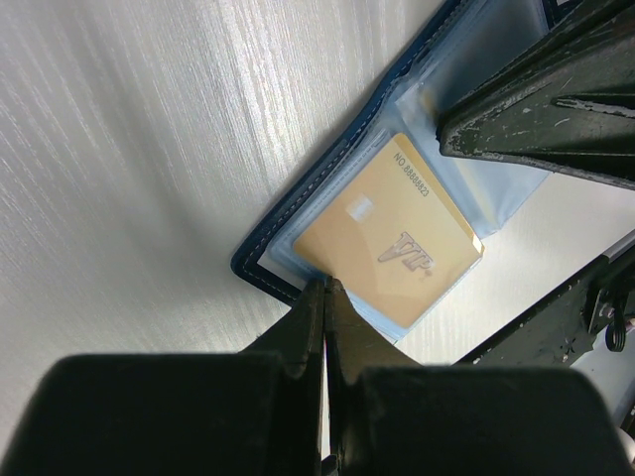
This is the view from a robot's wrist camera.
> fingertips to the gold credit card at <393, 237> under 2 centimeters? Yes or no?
No
